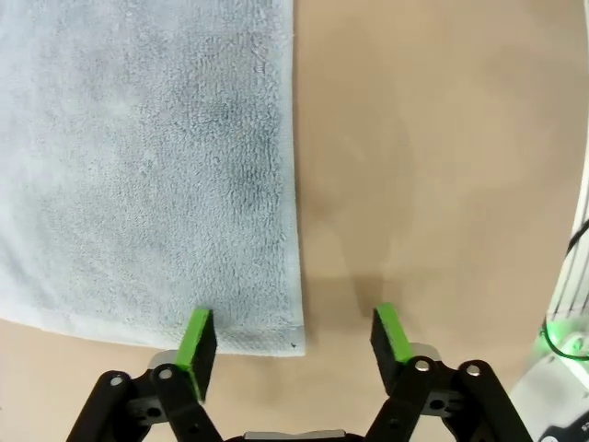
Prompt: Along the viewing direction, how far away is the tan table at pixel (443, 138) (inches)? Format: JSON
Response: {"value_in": 4.9}

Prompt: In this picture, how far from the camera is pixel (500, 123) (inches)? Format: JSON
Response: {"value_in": 4.7}

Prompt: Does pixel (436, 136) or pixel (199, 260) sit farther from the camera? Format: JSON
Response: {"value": "pixel (199, 260)"}

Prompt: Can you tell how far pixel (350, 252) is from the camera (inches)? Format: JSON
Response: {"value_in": 5.6}

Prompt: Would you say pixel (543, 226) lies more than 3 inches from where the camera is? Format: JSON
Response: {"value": true}

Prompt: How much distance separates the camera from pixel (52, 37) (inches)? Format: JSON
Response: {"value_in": 4.3}

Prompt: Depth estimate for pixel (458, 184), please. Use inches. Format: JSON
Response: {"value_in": 5.1}

